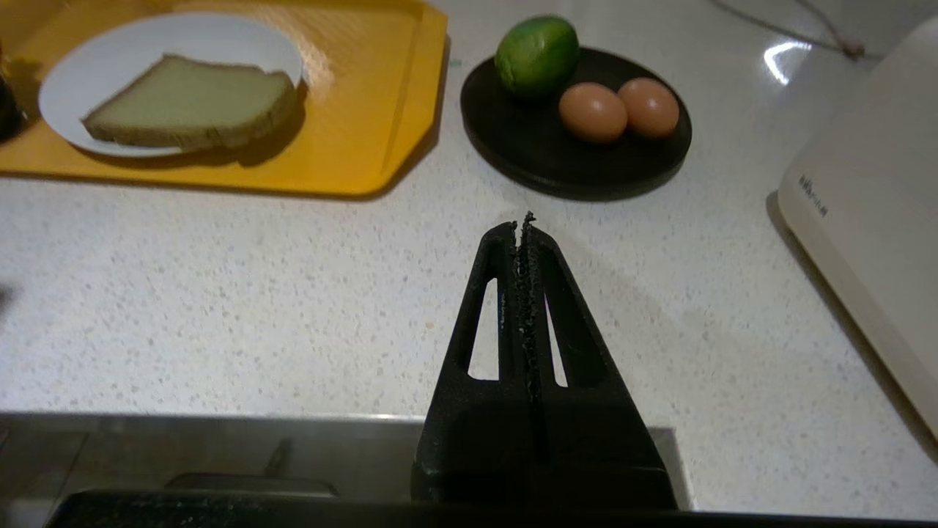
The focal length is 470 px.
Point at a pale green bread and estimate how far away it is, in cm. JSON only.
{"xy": [196, 105], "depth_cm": 36.4}
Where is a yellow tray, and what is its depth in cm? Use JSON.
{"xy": [369, 42], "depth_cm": 47.8}
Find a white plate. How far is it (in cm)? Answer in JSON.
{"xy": [213, 37], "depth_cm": 44.5}
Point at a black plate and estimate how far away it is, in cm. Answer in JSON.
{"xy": [522, 140], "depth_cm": 38.9}
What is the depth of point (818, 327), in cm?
32.3
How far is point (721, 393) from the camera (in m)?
0.29
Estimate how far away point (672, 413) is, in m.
0.28
